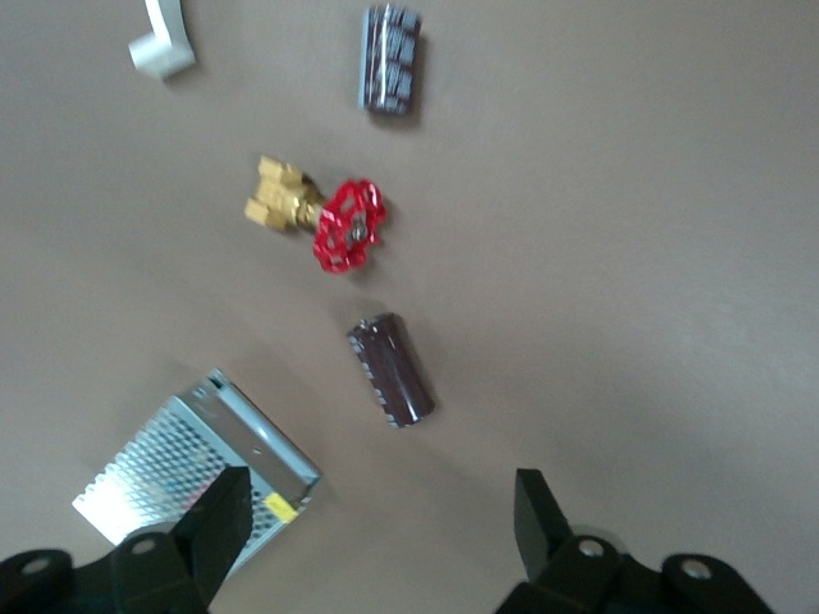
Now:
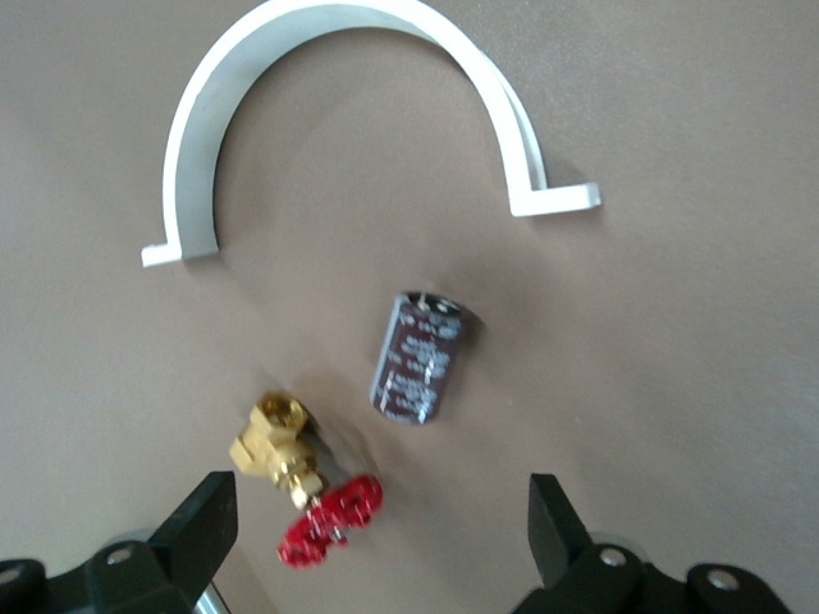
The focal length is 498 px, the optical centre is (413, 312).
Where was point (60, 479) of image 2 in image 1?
[62, 362]
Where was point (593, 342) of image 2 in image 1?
[512, 23]
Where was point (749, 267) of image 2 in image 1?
out of view
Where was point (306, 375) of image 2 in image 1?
[297, 140]
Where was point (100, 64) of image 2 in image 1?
out of view
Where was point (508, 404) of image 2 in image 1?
[465, 98]
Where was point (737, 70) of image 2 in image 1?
out of view
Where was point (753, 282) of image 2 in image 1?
out of view
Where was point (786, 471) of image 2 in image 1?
[659, 70]
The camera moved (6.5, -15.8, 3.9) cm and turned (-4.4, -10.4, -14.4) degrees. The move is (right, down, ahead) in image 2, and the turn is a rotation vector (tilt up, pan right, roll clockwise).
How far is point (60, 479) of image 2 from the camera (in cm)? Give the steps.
In image 1: (62, 362)
Lens distortion: small
Corrected for the turn = (62, 362) rotated by (4.4, 10.4, 14.4) degrees = (185, 251)
Parallax in y = 251 − 479 = -228 px
Pixels from centre = 251 − 312 = -61 px
Depth = (focal length × move down − pixels from centre × move ahead) ÷ parallax = (498 × (-15.8) − (-61) × 3.9) ÷ (-228) = (-7868.4 − (-237.9)) ÷ (-228) = -7630.5 ÷ (-228) = 33.5 cm
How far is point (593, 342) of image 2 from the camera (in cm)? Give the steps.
In image 1: (512, 23)
Lens distortion: small
Corrected for the turn = (512, 23) rotated by (4.4, 10.4, 14.4) degrees = (702, -3)
Parallax in y = -3 − 342 = -345 px
Pixels from centre = -3 − 312 = -315 px
Depth = (focal length × move down − pixels from centre × move ahead) ÷ parallax = (498 × (-15.8) − (-315) × 3.9) ÷ (-345) = (-7868.4 − (-1228.5)) ÷ (-345) = -6639.9 ÷ (-345) = 19.2 cm
